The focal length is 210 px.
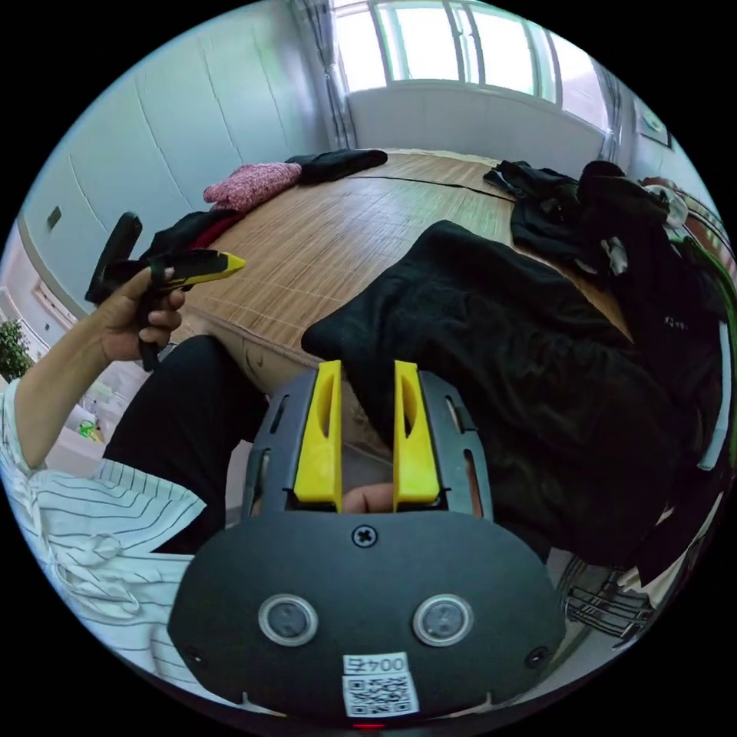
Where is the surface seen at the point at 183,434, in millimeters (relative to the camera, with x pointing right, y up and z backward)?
(-252, -81, -218)

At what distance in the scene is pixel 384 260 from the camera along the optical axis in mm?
339

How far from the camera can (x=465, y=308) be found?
9.69 inches

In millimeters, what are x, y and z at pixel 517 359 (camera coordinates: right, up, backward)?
(164, 16, -205)

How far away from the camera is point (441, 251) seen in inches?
11.40

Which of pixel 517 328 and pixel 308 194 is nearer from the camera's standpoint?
pixel 517 328

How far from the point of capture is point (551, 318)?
213 mm

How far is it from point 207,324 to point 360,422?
14.21 inches

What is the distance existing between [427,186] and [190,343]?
2.547 ft

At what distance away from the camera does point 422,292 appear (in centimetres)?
26.8

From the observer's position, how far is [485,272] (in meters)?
0.26

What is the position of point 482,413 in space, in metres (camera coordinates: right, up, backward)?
(0.115, -0.040, -0.199)

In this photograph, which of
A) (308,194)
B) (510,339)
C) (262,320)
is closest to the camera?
(510,339)

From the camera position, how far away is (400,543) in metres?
0.04

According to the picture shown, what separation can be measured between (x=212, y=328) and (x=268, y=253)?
21.3cm

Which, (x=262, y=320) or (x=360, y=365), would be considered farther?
(x=262, y=320)

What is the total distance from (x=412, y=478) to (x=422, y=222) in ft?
1.66

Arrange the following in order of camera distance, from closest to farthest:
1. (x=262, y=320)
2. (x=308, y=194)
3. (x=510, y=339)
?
(x=510, y=339) → (x=262, y=320) → (x=308, y=194)

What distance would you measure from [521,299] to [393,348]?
0.19 m

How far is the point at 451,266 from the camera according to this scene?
28.2 centimetres

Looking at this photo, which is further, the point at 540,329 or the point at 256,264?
the point at 256,264

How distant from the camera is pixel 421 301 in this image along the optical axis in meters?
0.26

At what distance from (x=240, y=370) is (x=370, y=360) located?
0.27 meters
